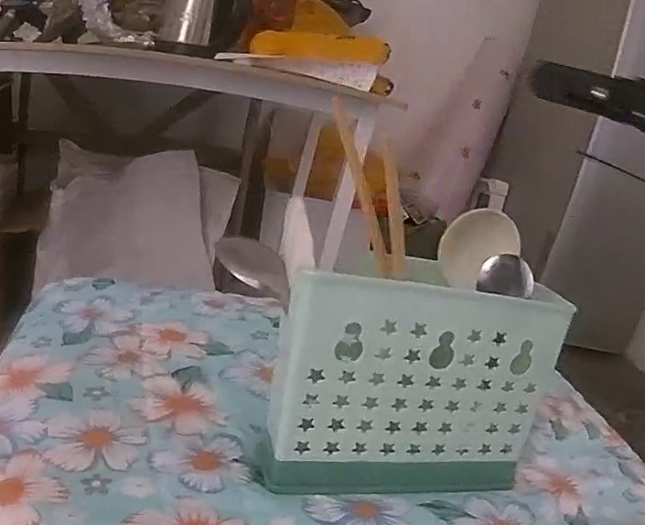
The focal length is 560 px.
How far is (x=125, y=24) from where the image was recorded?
1.184 metres

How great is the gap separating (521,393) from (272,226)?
1.482 meters

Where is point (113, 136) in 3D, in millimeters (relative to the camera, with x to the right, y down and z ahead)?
(-668, -434, 1731)

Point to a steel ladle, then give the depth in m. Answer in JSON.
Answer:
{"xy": [250, 267], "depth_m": 0.354}

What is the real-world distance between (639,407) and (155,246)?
1723 millimetres

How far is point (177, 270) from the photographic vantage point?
1.510 meters

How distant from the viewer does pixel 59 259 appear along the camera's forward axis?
1.272m

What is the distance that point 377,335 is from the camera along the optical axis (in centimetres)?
31.2

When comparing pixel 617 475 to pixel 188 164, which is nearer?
pixel 617 475

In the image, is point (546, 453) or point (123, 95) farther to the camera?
point (123, 95)

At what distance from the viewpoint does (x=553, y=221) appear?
1902 millimetres

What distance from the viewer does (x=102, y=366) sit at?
1.276 feet

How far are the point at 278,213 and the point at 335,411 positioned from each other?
1511 millimetres

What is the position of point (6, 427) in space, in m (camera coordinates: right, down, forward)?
(-0.197, 0.093, 0.300)

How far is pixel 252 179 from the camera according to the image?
5.843 feet

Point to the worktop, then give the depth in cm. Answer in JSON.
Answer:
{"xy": [98, 471], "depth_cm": 28.6}

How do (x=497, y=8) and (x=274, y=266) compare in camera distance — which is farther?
(x=497, y=8)

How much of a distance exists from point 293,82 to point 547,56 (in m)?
1.574

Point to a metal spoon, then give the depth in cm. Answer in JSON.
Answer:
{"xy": [507, 277], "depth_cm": 32.9}

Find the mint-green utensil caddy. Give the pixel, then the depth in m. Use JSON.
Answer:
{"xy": [410, 386], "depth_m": 0.328}

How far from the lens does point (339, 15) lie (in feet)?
5.718
